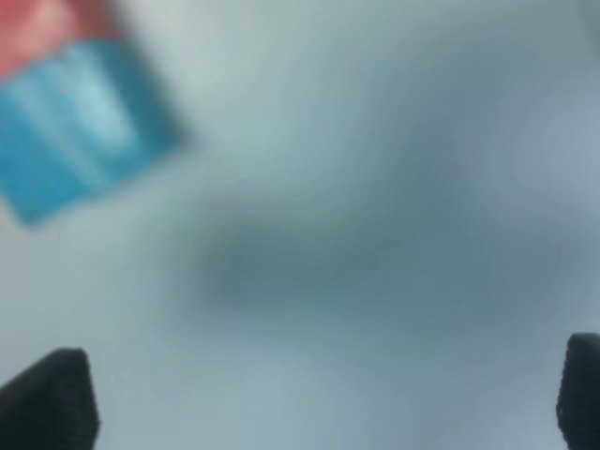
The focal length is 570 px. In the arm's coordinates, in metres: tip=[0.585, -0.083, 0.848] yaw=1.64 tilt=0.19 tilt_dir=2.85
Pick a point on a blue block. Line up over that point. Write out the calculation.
Blue block: at (79, 127)
Where the gripper would land: (285, 259)
Offset right in the image ≈ -0.065 m
Offset up in the image ≈ 0.045 m
Image right, in the arm's axes = (cos(yaw), sin(yaw)) = (cos(1.64), sin(1.64)) = (-0.069, 0.998)
Image up, in the arm's axes = (-sin(yaw), cos(yaw)) = (-0.998, -0.069)
Move = offset right * image right + offset up * image up = -0.065 * (-0.069, 0.998) + 0.045 * (-0.998, -0.069) = (-0.040, -0.068) m
Target = tip + move = (0.585, -0.083) + (-0.040, -0.068) = (0.545, -0.151) m
Distance to move = sqrt((-0.040)^2 + (-0.068)^2) = 0.079 m
Already lined up (within 0.02 m)? 0.079 >= 0.02, so no
